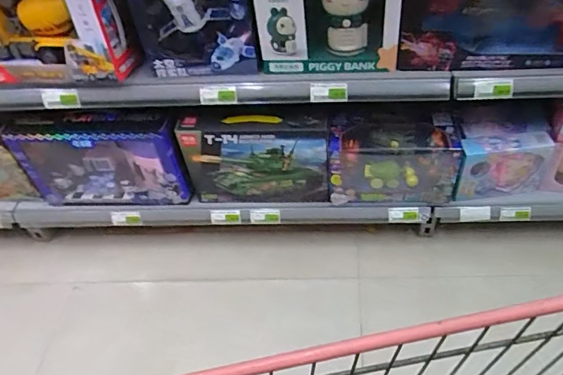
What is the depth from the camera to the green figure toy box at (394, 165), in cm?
122.0
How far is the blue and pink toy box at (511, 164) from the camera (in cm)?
123.0
